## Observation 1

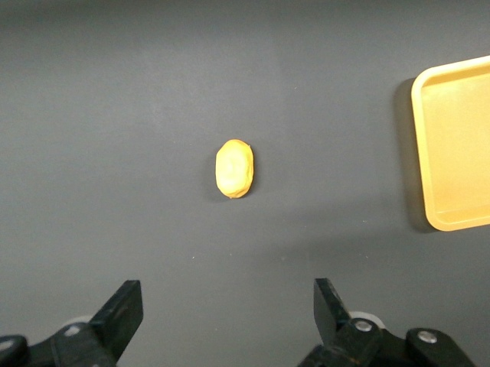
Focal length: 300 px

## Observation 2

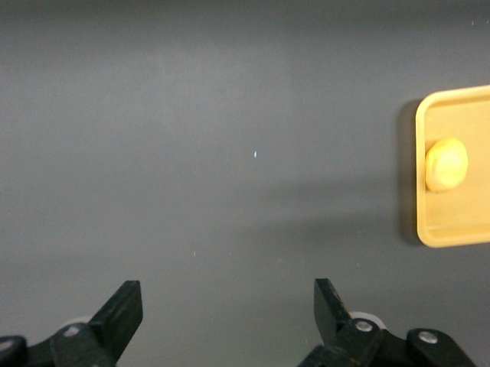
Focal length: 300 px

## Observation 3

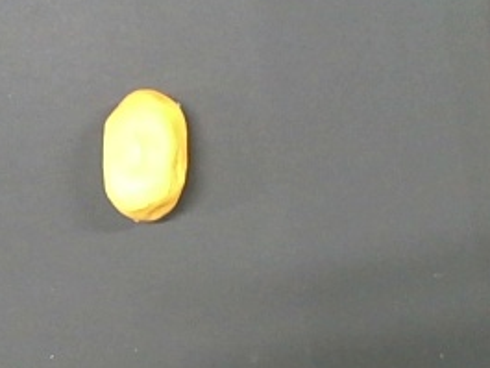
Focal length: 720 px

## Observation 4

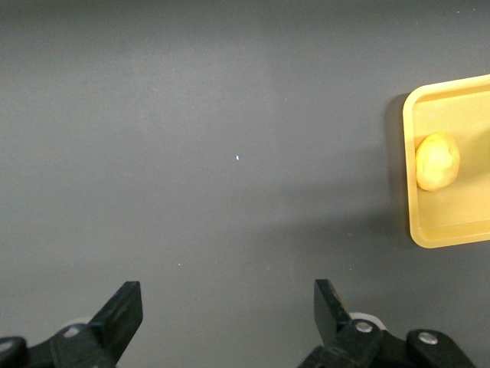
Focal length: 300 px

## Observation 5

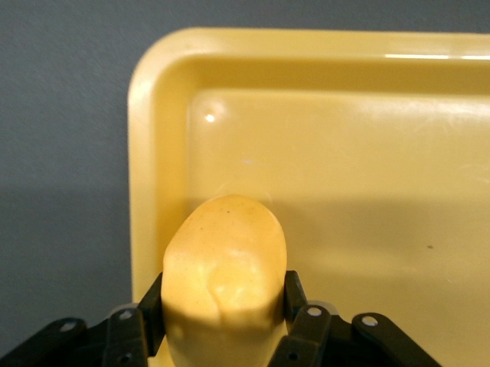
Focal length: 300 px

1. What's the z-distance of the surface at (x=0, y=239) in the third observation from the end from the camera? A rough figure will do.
Roughly 541mm from the viewpoint.
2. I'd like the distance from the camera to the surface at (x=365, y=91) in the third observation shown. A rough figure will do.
The camera is 552mm from the surface at (x=365, y=91) in the third observation shown.
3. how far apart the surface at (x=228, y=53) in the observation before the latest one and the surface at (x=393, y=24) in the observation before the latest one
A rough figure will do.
Straight line: 260mm.
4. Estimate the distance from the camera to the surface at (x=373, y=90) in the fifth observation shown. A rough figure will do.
Estimated at 174mm.
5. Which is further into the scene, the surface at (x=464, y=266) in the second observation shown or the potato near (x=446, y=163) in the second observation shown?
It's the surface at (x=464, y=266) in the second observation shown.
